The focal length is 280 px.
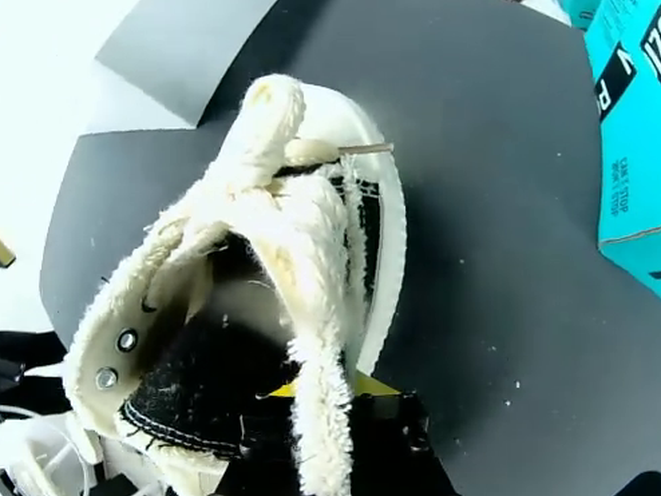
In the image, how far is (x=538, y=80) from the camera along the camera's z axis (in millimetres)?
172

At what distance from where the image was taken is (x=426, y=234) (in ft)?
0.597

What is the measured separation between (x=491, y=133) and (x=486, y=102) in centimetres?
3.1

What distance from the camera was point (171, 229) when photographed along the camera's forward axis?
88 mm

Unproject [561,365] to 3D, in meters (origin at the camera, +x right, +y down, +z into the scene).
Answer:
(0.169, 0.083, 0.141)

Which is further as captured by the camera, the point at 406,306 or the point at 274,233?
the point at 406,306

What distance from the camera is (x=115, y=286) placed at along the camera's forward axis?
0.081m

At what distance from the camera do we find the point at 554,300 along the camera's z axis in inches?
5.95

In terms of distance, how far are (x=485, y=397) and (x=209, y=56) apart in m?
0.386

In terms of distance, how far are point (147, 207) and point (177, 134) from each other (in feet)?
0.279

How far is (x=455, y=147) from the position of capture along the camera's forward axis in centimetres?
18.4

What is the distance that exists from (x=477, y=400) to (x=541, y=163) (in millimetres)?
182

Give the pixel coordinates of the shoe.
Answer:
[296, 230]

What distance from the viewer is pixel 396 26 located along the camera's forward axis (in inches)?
8.39

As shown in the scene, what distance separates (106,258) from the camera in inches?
10.46

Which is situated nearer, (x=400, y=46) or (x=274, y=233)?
(x=274, y=233)

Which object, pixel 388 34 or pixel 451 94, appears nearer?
pixel 451 94

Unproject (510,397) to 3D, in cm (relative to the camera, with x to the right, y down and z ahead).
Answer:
(12.8, 10.4, 14.9)
